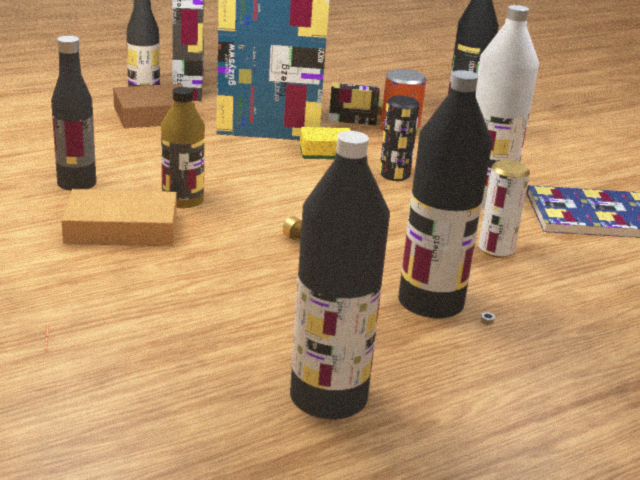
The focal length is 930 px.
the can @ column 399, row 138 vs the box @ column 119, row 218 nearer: box
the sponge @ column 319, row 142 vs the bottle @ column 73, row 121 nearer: bottle
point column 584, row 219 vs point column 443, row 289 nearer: point column 443, row 289
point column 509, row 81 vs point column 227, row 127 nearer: point column 509, row 81
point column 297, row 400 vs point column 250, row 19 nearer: point column 297, row 400
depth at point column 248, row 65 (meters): 1.61
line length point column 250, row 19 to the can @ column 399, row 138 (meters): 0.33
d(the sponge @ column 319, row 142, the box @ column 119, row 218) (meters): 0.43
